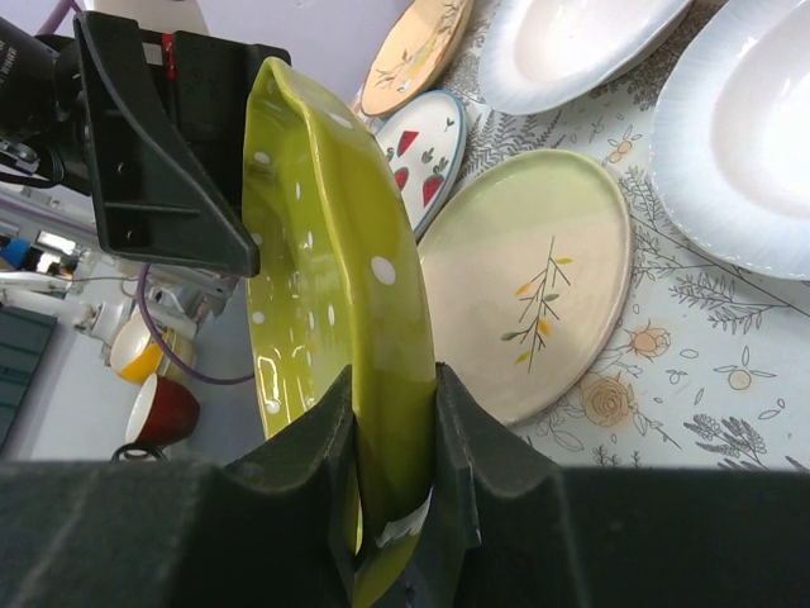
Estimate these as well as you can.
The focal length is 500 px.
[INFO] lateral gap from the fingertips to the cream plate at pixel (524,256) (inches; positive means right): +3.3
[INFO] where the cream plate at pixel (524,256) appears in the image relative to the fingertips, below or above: above
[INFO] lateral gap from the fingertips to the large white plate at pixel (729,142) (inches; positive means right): +6.3
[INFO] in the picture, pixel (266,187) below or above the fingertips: above
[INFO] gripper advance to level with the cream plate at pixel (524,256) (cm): 16.8
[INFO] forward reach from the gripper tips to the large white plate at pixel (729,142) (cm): 13.7
